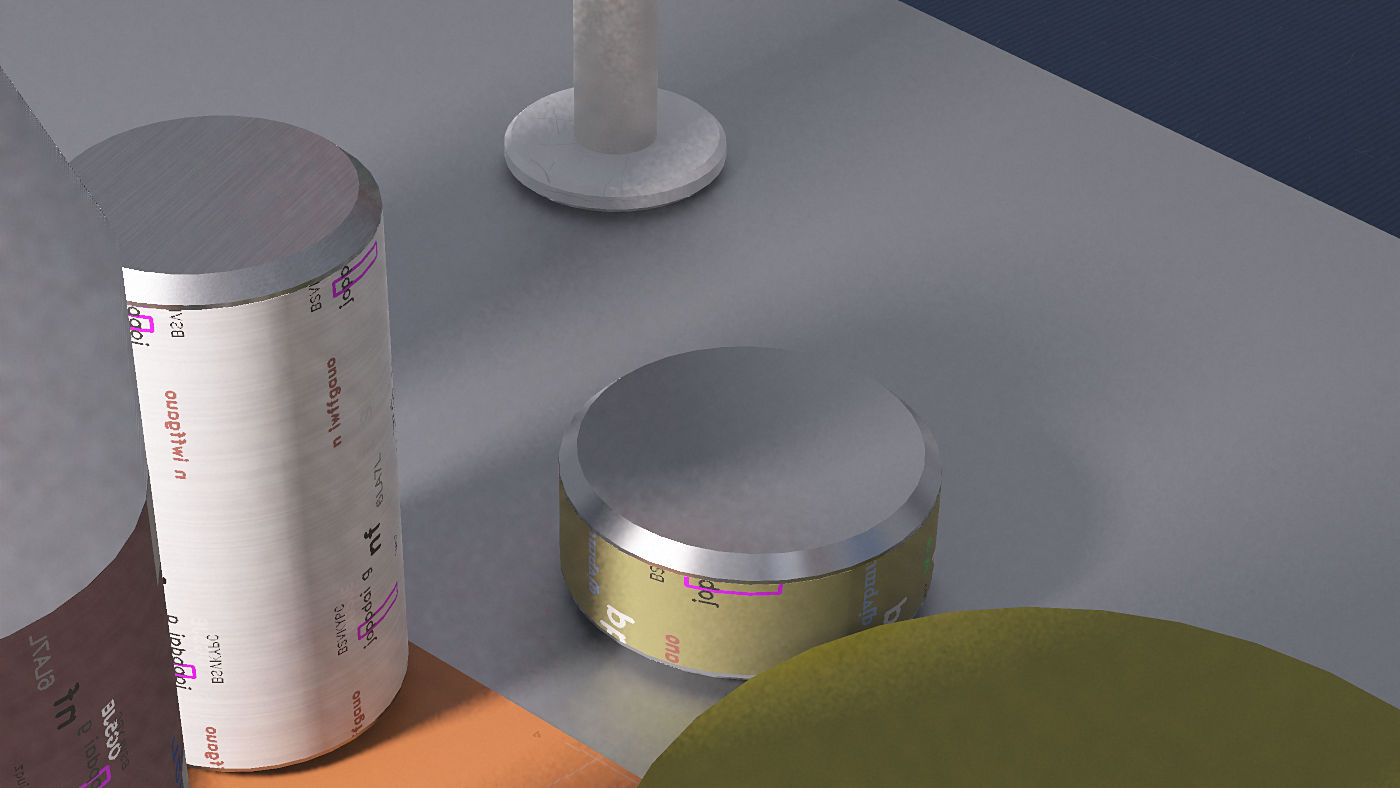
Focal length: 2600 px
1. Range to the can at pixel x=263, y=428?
48.4cm.
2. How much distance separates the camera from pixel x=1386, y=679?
56.8cm.
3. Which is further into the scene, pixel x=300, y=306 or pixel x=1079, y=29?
Pixel x=1079, y=29.
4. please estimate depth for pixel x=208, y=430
48.1cm.
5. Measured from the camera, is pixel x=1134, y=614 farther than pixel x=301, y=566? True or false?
True.
